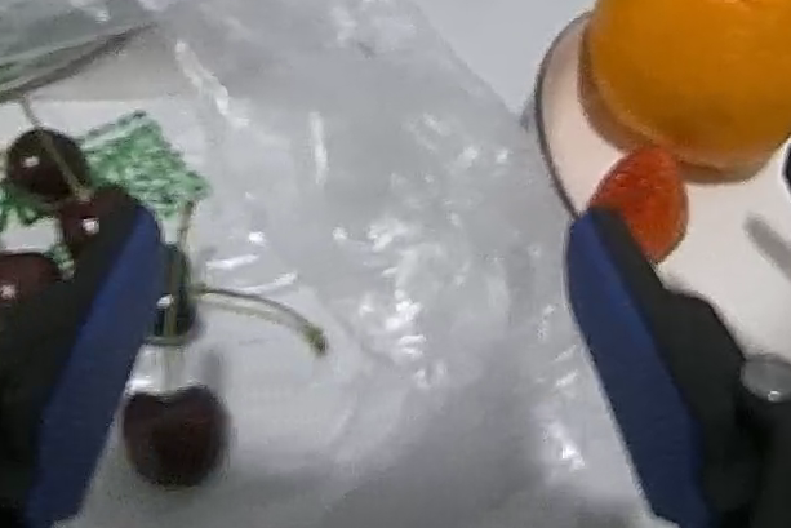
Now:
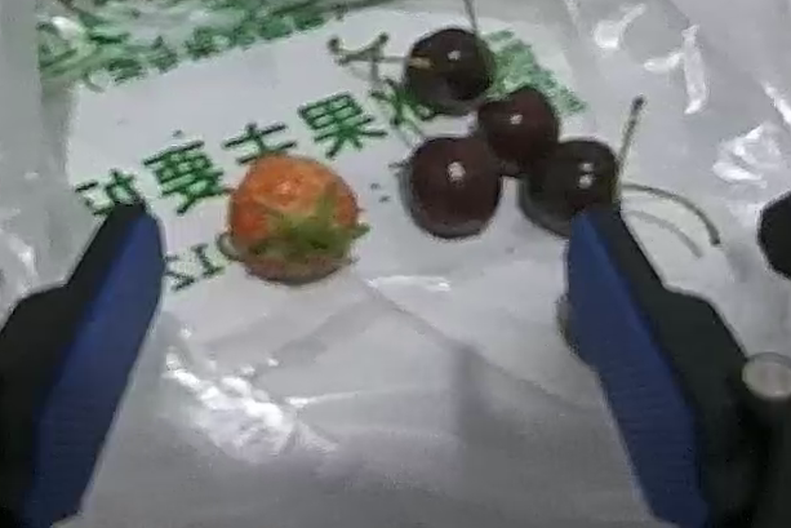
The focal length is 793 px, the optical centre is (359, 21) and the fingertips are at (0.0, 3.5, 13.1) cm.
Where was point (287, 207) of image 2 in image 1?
out of view
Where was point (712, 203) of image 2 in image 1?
[334, 294]
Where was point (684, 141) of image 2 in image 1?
[304, 225]
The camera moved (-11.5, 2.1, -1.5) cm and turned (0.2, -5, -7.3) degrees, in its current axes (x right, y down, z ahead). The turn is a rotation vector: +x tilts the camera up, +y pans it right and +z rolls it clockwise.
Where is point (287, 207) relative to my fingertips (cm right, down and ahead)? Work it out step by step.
In image 1: out of view, so can't triangulate
Depth ≈ 18.5 cm
Right of the camera = (x − centre x) × depth / focal length = (287 − 359) × 18.5 / 793 = -1.7 cm
Down from the camera = (y − centre y) × depth / focal length = (207 − 21) × 18.5 / 793 = 4.3 cm
Offset = (right, down, depth) − fingertips = (-1.7, 4.3, 18.5) − (0.0, 3.5, 13.1) = (-1.7, 0.8, 5.4) cm
Would the fingertips close on that exact spot? no
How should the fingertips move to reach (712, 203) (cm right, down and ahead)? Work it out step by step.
In image 1: (334, 294)
Lens distortion: too large to triangulate
Depth ≈ 24.0 cm
Right of the camera ≈ 11.8 cm
Down from the camera ≈ 6.1 cm
Offset = (right, down, depth) − fingertips = (11.8, 6.1, 24.0) − (0.0, 3.5, 13.1) = (11.8, 2.6, 10.9) cm
Would the fingertips close on that exact spot? no
